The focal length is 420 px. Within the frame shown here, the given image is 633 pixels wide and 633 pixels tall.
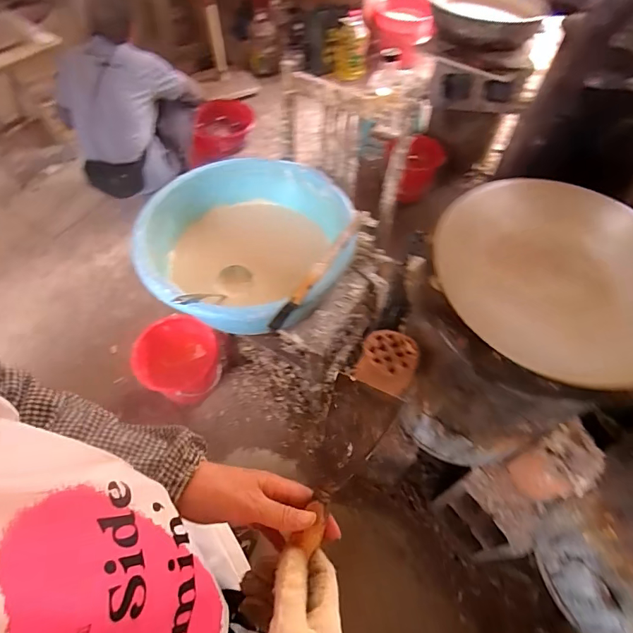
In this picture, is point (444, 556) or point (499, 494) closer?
point (499, 494)

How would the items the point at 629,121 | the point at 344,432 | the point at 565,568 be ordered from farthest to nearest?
1. the point at 629,121
2. the point at 565,568
3. the point at 344,432

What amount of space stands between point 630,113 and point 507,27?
2.956ft

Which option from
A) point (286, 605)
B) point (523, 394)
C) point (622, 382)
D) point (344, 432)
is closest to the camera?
point (286, 605)

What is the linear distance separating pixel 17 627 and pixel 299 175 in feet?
3.681

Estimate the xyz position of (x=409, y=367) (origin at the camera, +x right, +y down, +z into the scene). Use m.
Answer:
(0.168, 0.091, 0.757)

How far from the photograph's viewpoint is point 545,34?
1962 millimetres

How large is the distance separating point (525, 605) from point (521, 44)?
1985 mm

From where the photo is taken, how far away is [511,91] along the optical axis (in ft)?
5.885

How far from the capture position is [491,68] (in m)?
1.736

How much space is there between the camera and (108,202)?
211.9 cm

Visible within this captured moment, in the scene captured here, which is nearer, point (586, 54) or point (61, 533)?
point (61, 533)

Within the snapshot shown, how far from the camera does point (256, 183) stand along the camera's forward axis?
1.194 m

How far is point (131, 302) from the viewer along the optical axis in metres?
1.785

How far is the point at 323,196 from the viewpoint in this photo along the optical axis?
1.199m

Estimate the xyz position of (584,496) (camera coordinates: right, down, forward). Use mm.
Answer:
(494, 331, 767)

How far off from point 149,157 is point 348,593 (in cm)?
192.1

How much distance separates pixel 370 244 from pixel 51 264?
5.182 ft

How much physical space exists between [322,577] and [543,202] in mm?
679

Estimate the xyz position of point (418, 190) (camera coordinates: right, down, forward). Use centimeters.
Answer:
(49.7, -61.4, 203.6)

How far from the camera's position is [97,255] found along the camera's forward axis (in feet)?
6.418

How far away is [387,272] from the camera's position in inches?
49.47

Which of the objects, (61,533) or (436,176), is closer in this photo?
(61,533)
